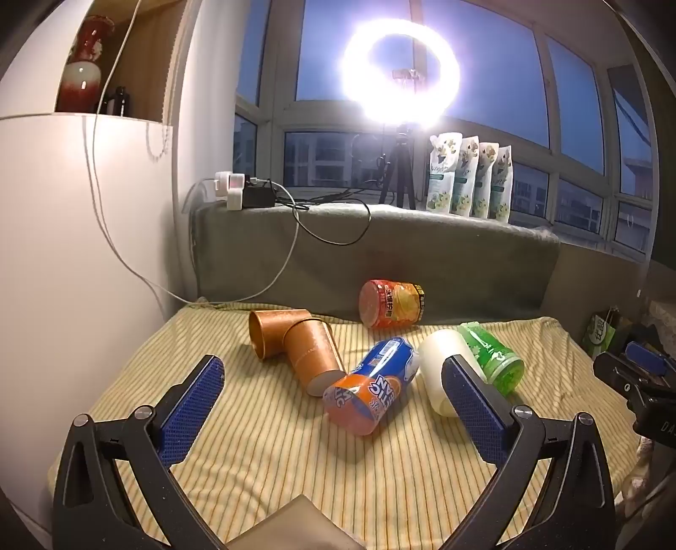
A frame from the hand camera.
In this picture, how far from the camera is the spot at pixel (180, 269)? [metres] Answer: 0.518 m
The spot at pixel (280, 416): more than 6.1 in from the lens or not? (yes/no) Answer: yes
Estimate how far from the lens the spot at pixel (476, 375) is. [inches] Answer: 3.2 in
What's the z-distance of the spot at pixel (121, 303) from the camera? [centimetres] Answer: 33.4 cm
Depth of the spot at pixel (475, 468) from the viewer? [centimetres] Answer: 18.0 cm
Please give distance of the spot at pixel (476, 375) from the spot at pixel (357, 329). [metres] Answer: 0.360 m
